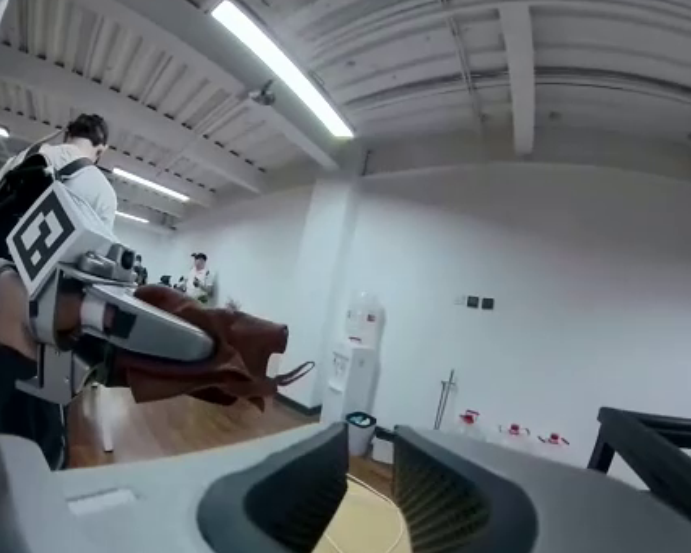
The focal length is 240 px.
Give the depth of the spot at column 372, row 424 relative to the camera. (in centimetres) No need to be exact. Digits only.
164

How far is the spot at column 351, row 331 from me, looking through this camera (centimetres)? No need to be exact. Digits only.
198

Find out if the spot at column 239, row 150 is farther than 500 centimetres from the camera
Nope.

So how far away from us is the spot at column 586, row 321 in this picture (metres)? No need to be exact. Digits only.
1.17

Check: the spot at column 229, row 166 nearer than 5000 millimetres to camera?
Yep.

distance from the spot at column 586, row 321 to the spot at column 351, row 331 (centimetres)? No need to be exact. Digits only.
177

